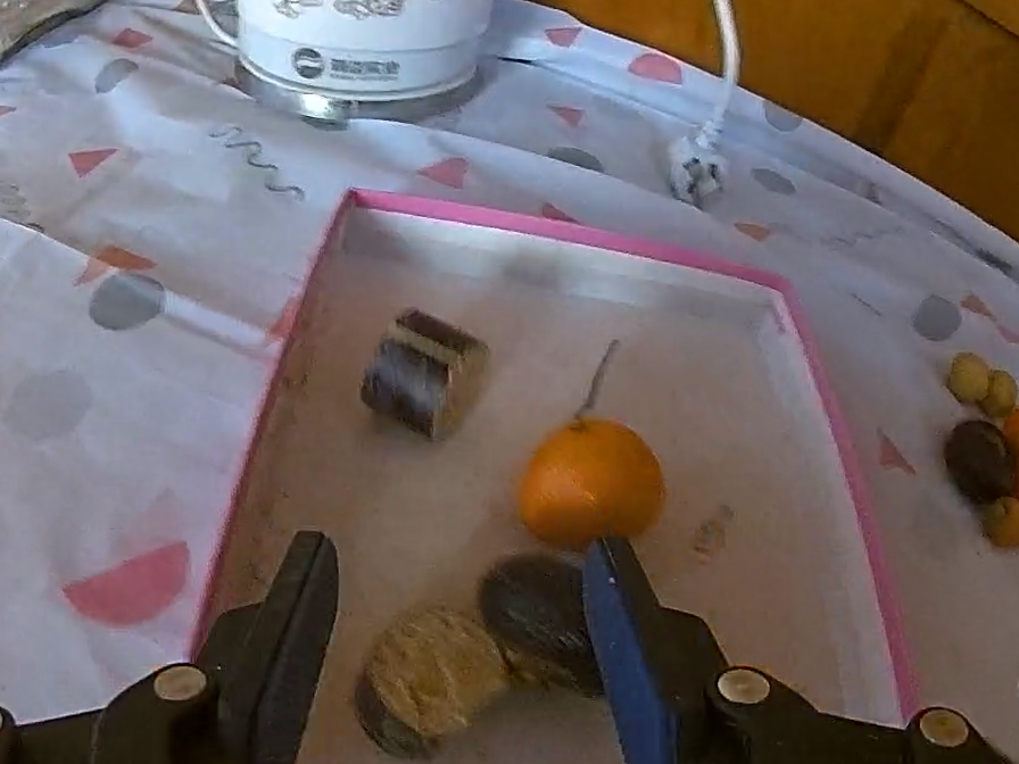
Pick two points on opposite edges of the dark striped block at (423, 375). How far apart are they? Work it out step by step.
True span ≈ 3.4 cm
Endpoints: (399, 424), (449, 324)
Apparent span = √((449 - 399)² + (424 - 324)²) = 112 px
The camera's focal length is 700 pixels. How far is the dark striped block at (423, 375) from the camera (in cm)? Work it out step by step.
Distance = focal length · true span / apparent span = 700 · 3.4 / 112 = 21.2 cm
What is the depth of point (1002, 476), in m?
0.24
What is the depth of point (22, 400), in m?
0.21
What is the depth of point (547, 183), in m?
0.33
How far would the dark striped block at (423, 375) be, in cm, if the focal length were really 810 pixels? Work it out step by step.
Distance = focal length · true span / apparent span = 810 · 3.4 / 112 = 24.6 cm
